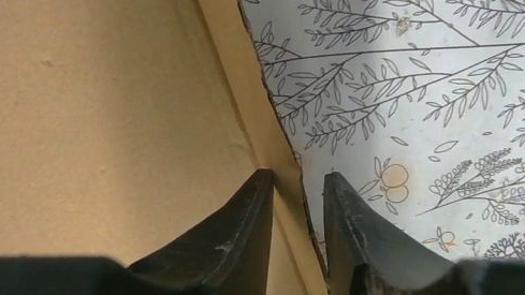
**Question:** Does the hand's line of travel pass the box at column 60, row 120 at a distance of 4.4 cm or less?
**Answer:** no

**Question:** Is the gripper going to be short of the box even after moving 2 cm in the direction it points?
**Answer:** no

